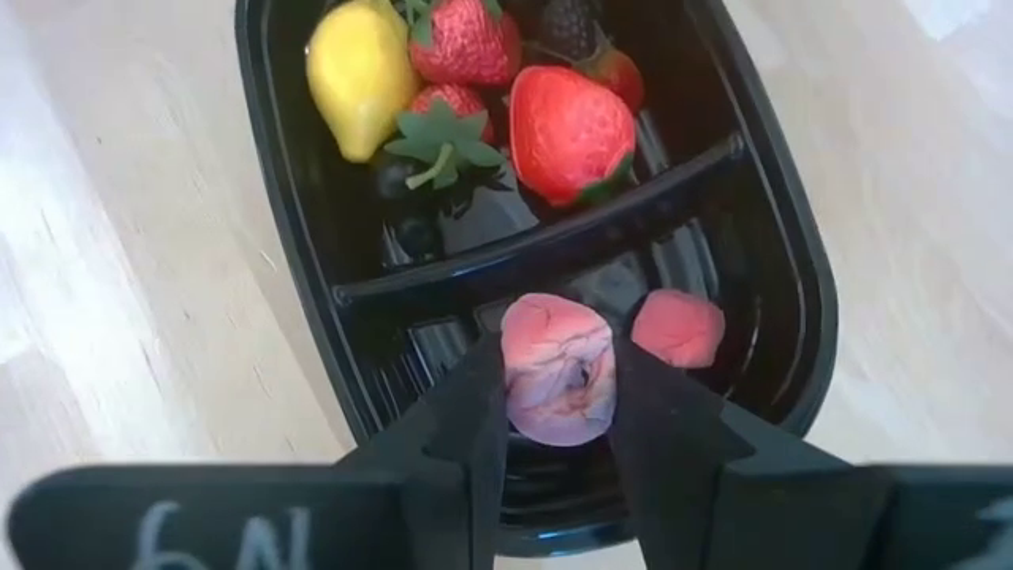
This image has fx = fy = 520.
The width across the strawberry at x=572, y=117 works out to 4.2 centimeters.
